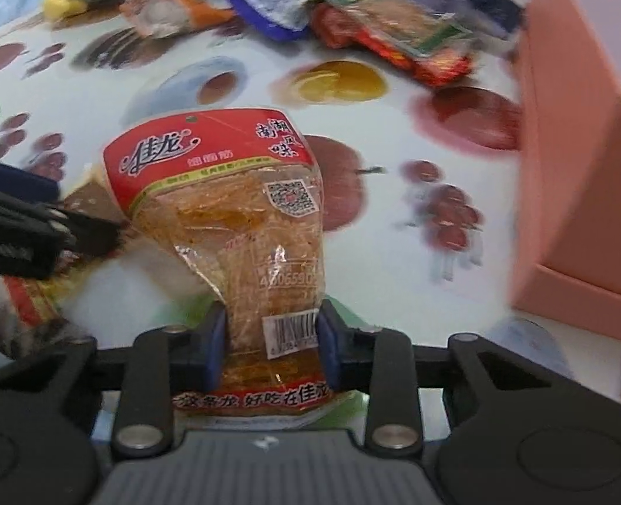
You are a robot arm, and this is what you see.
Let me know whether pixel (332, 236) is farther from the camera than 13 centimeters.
Yes
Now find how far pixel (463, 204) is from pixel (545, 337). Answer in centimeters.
9.3 centimeters
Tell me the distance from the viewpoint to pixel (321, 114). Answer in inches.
11.5 inches
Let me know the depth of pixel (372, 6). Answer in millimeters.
340 millimeters
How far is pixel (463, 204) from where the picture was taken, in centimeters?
24.5 centimeters
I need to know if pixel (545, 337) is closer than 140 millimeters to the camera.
No
